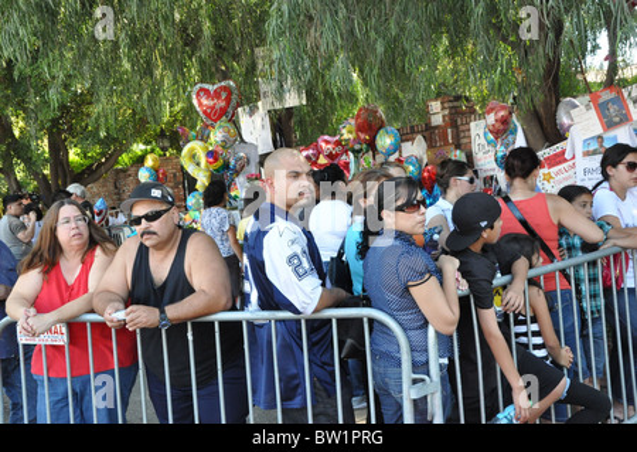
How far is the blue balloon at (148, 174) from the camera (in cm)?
1132.0
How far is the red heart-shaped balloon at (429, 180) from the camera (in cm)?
846.9
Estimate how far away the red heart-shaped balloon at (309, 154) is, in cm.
950.8
